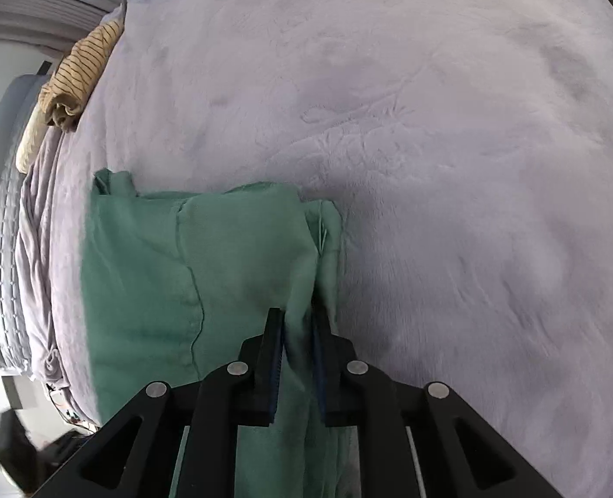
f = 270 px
Q1. Which is farther from the spot the photo was taken from, the point at (363, 380) or the point at (198, 158)?
A1. the point at (198, 158)

Q2. If I'm looking through this camera, how far away is the point at (119, 135), in cm? Round it.
A2. about 25 centimeters

Q3. If I'm looking through this camera, how far away is the point at (408, 119), in cm? Round it.
A3. about 11 centimeters

Q4. Is the point at (195, 127) farther from the camera than the point at (173, 259)? True or false?
A4. true

Q5. Estimate the distance between the camera and the point at (100, 141). In cm, please. Round it.
A5. about 29 centimeters

Q6. Next, the distance between the point at (173, 259) and the point at (195, 127). In cm, please. Round it.
A6. about 10 centimeters

